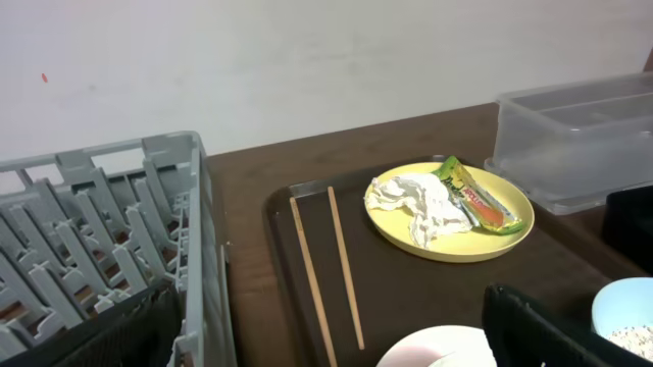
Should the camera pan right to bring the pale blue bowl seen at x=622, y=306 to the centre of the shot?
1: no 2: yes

2: yes

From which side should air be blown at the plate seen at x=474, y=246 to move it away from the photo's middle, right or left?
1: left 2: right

1: left

